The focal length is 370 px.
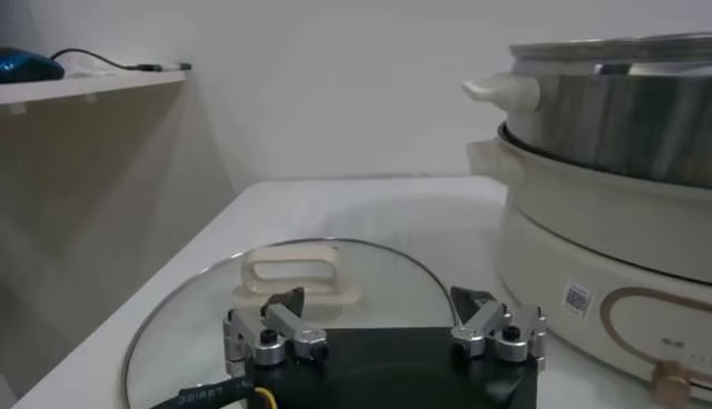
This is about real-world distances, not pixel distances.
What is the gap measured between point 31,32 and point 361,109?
2.023ft

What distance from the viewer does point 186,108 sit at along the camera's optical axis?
685mm

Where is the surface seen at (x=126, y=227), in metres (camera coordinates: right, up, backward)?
(-0.509, -0.037, -0.807)

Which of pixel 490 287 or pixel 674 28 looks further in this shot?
pixel 674 28

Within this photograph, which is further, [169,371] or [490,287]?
[490,287]

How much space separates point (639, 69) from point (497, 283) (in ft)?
0.750

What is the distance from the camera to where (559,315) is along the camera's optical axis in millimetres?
273

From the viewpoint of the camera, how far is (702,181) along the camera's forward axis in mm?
186

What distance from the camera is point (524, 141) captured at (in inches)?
10.99

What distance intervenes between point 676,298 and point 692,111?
106 millimetres

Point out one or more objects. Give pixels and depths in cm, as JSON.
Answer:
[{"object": "steamer", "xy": [623, 133], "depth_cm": 20.5}]

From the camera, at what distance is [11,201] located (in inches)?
31.96

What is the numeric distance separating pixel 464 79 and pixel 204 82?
1.511 feet

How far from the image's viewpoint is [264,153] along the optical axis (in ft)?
2.312

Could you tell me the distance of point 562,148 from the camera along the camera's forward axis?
241 mm

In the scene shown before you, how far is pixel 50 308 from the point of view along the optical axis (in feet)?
3.066

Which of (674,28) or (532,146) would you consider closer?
(532,146)

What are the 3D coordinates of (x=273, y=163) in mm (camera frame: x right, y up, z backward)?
(-161, 90, -711)
